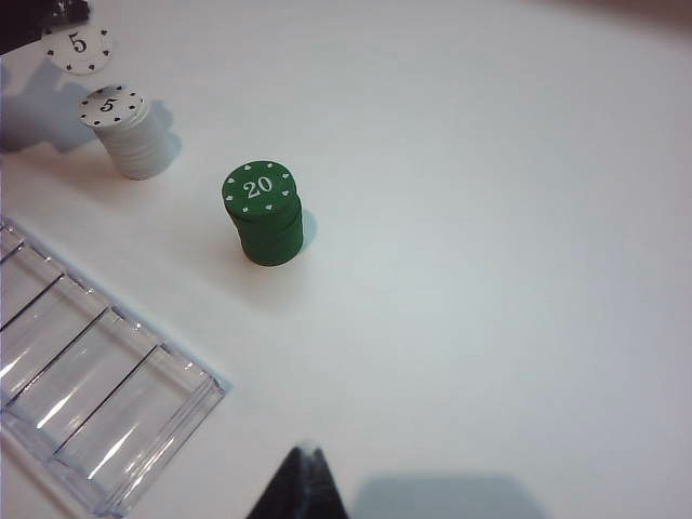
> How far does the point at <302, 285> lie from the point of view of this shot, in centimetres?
29.2cm.
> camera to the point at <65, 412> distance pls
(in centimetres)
25.9cm.
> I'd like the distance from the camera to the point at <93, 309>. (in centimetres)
29.0cm.
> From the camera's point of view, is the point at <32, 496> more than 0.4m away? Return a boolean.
False
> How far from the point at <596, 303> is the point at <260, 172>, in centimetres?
19.9cm.
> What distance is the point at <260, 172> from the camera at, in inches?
10.6in.
